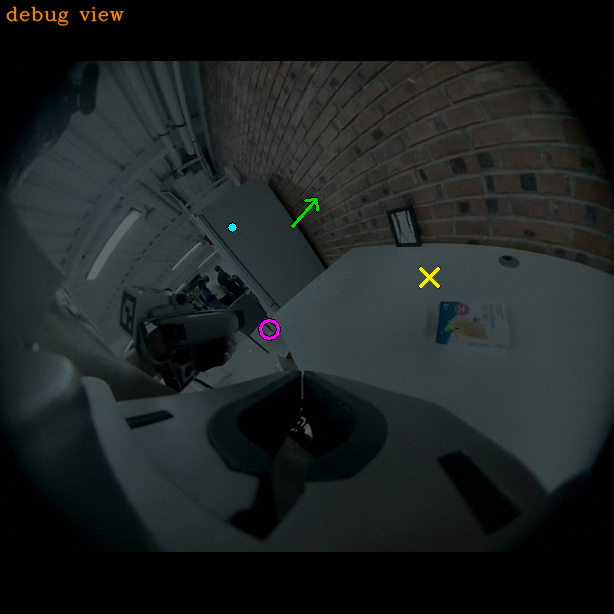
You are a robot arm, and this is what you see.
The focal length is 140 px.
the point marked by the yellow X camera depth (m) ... 0.324
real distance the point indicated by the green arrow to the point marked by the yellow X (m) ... 0.733
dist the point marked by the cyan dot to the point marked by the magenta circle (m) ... 1.822
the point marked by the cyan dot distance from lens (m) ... 0.855
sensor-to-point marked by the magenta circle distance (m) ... 2.393
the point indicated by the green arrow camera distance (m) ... 0.747
